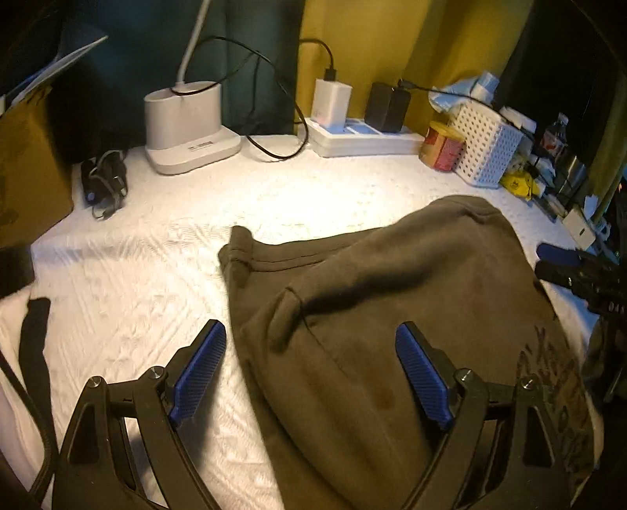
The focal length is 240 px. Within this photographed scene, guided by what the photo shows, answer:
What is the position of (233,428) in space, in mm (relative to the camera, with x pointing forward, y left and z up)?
(86, 36, -78)

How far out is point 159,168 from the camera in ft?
0.63

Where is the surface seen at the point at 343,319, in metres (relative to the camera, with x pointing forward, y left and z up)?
(0.116, -0.016, -0.030)

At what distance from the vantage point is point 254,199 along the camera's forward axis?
18.9 centimetres

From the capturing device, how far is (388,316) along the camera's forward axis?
12.3cm

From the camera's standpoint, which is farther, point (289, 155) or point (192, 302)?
point (289, 155)

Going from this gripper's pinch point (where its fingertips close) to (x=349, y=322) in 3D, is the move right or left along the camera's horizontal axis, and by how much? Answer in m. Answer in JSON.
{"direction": "right", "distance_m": 0.019}

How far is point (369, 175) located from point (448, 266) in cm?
14.1

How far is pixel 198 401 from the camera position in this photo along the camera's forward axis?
72 mm

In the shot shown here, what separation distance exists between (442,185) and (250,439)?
1.064 ft

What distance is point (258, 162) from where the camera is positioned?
23.0cm

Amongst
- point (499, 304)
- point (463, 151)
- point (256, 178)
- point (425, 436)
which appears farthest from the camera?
point (463, 151)

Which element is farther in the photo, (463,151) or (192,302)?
(463,151)

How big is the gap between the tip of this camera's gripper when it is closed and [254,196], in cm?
11.6

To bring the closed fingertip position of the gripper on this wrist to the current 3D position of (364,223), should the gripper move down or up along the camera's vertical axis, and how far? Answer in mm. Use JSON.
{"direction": "up", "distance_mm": 63}

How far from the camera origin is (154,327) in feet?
0.35

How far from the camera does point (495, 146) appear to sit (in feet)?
0.78

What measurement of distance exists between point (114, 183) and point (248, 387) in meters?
0.19

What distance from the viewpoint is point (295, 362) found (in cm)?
9.6

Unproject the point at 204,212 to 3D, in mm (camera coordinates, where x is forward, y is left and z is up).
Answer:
(170, 82, 35)

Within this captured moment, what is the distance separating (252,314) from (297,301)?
0.02 meters

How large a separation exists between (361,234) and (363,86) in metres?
0.23

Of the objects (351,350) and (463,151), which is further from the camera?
(463,151)

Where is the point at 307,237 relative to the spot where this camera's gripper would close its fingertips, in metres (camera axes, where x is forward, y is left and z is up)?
(0.040, 0.003, 0.050)

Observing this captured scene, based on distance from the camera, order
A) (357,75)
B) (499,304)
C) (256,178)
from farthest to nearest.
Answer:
(357,75)
(256,178)
(499,304)

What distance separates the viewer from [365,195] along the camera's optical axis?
0.22 metres

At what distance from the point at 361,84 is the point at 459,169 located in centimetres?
19.1
